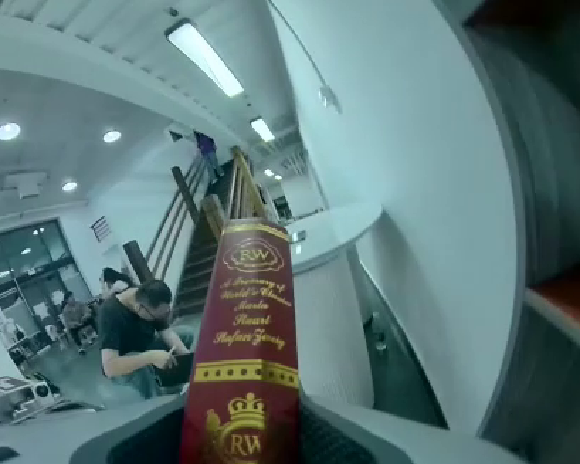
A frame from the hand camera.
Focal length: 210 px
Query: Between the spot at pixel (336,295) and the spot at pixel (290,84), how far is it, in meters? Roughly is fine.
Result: 2.54 m
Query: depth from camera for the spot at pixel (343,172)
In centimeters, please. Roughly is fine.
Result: 150 cm
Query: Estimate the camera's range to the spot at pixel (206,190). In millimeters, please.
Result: 4918 mm
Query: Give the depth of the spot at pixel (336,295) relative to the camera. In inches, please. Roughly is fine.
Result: 23 in
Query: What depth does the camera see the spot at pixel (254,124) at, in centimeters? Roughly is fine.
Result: 297 cm
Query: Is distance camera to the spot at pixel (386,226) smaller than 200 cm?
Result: yep
